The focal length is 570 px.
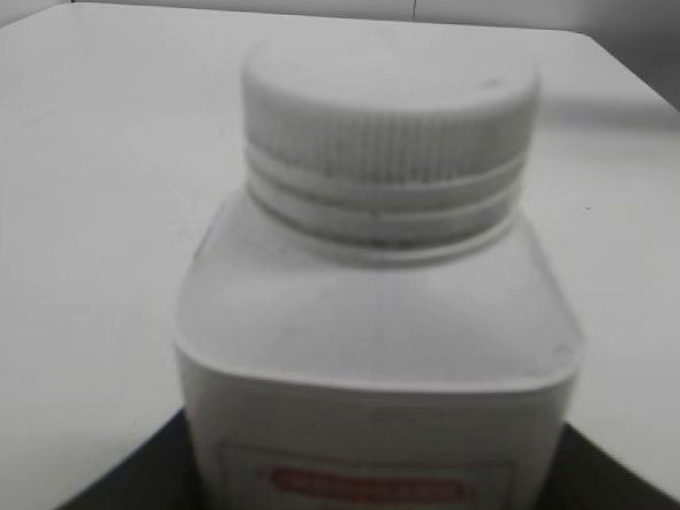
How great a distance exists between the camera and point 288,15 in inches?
24.83

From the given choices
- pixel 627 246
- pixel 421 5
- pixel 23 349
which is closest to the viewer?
pixel 23 349

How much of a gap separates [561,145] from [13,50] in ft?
1.463

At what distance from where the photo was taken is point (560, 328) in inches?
8.46

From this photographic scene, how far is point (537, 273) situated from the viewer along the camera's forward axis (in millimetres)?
246

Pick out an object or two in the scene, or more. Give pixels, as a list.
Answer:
- bottle [372,352]

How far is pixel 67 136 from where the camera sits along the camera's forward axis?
1.132 ft

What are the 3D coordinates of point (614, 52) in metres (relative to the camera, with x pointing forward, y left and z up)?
(0.630, -0.307, 0.227)

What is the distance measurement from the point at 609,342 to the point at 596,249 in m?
0.067

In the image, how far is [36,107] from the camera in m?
0.379

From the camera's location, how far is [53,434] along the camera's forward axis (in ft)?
0.560

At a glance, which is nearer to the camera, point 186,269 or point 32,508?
point 32,508

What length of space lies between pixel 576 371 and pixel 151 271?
168mm

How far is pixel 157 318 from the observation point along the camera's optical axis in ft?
0.701

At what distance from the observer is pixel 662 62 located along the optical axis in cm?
62.9

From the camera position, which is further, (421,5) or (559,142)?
(421,5)

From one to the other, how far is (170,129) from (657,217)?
11.24 inches

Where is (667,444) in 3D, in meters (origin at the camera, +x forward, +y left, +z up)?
(0.175, -0.101, -0.058)
